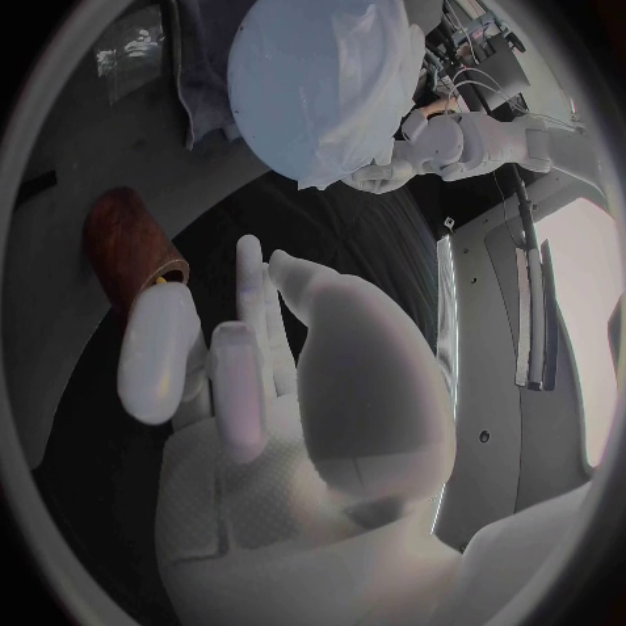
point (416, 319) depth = 1.29m
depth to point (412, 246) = 1.62m
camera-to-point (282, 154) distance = 0.13m
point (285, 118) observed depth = 0.10m
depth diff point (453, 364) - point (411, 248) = -0.37m
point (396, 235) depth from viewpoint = 1.44m
